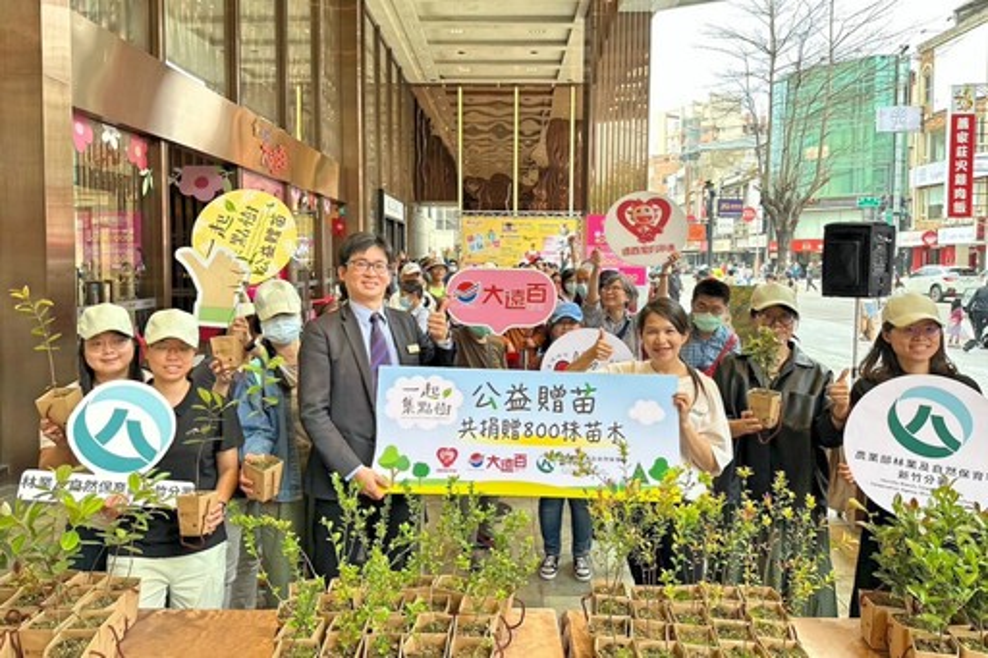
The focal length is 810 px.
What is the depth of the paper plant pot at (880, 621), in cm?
166.1
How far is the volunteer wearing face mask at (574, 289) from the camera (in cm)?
644.3
